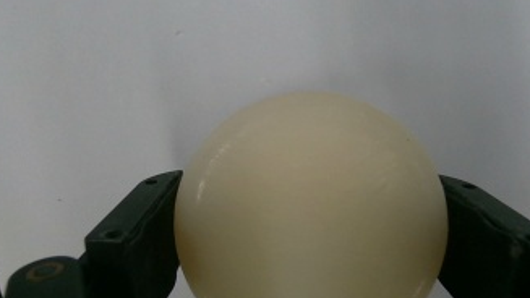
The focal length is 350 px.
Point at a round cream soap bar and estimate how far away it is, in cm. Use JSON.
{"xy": [313, 219], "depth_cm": 6.8}
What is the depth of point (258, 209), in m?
0.070
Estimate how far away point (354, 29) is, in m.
0.108
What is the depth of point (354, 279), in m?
0.068
